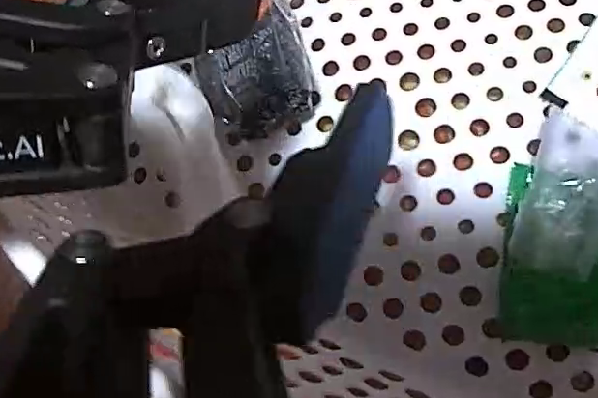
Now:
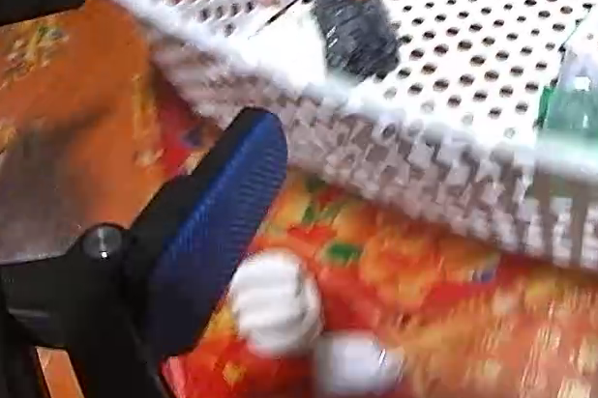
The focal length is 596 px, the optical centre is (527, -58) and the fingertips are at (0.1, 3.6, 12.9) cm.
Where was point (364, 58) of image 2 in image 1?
[264, 113]
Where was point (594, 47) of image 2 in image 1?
[591, 95]
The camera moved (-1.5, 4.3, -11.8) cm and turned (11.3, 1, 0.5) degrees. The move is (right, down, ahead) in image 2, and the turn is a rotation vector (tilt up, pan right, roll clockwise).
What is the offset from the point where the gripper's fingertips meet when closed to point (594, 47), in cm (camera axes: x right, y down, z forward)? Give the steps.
Same point in image 1: (591, 95)
Lens distortion: small
With the camera's turn undone = (591, 95) rotated by (-11.3, -1, -0.5) degrees = (587, 228)
Disparity in y = 228 - 47 = 181 px
Pixels from centre = 228 - (-58) = 286 px
Depth = (focal length * move down - pixels from centre * move ahead) / disparity = (596 * 4.3 - 286 * (-11.8)) / 181 = (2562.8 - (-3374.8)) / 181 = 5937.6 / 181 = 32.8 cm
Right of the camera: about 3.8 cm
Down from the camera: about 5.9 cm
From the fingertips = (right, down, depth) - fingertips = (3.8, 5.9, 32.8) - (0.1, 3.6, 12.9) = (3.7, 2.3, 19.9) cm
Between the fingers? no
